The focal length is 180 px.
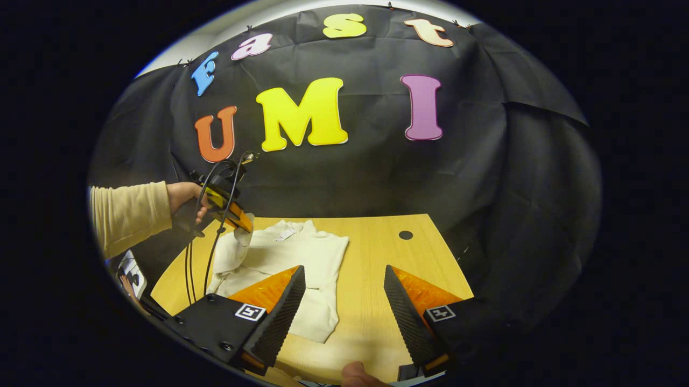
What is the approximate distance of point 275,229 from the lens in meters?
0.703

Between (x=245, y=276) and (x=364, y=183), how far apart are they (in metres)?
0.601

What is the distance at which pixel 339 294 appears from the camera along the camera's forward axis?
1.321 ft

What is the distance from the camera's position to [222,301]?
0.063 m

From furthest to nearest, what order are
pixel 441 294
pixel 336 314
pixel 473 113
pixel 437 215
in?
pixel 437 215 → pixel 473 113 → pixel 336 314 → pixel 441 294

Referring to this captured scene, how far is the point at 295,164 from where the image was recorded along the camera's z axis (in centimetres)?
69.1

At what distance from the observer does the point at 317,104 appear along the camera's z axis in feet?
1.855

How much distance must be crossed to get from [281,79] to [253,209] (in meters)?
0.724

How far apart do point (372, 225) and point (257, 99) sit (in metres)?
0.800

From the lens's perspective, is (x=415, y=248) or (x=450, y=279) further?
(x=415, y=248)

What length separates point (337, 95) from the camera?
544 mm

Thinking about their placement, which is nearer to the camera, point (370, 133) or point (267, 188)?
point (370, 133)

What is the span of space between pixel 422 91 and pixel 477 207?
0.677 m

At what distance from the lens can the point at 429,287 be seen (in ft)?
0.321

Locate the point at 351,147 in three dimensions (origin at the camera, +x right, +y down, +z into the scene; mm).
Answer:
(24, -224, 642)

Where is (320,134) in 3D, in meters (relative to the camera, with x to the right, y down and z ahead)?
(-0.096, -0.281, 0.624)

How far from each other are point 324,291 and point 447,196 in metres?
0.677

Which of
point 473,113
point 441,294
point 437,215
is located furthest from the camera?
point 437,215

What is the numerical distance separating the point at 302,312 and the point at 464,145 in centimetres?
88.0

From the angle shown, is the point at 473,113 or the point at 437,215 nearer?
the point at 473,113

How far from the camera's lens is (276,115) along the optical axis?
0.591m

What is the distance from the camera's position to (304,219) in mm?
797

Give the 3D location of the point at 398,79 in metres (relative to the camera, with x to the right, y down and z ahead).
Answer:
(0.201, -0.515, 0.489)
